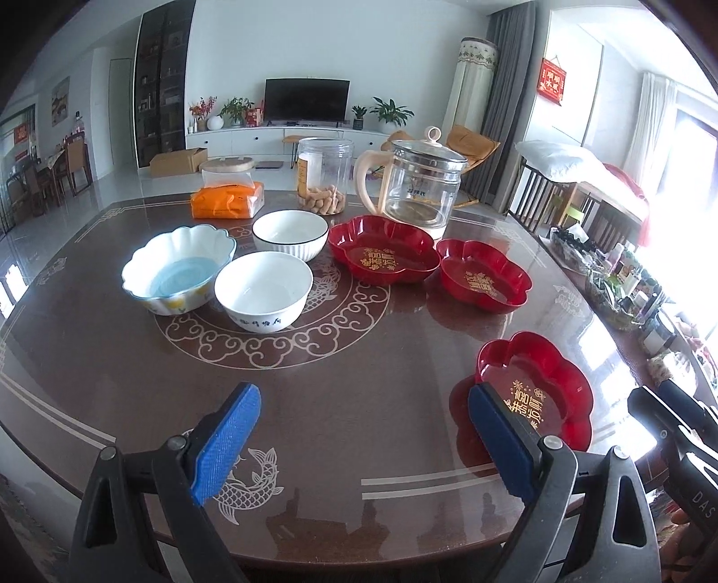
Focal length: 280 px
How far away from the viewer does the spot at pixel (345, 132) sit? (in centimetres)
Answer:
about 236.7 centimetres
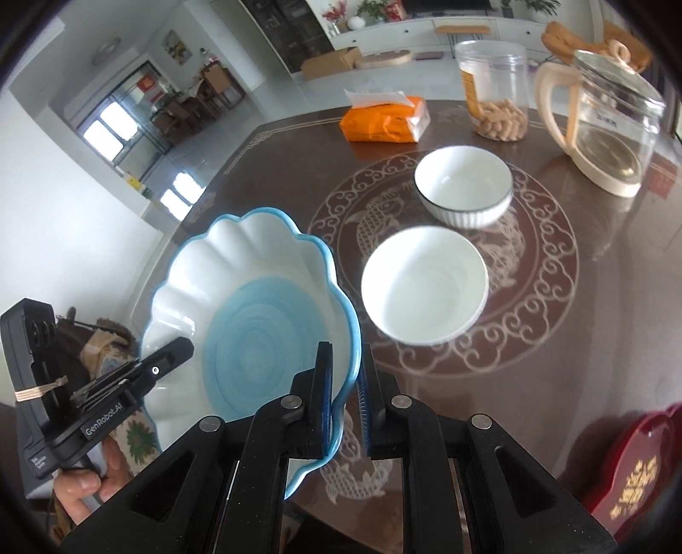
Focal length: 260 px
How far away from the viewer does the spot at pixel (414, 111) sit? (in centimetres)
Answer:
about 35.1 centimetres
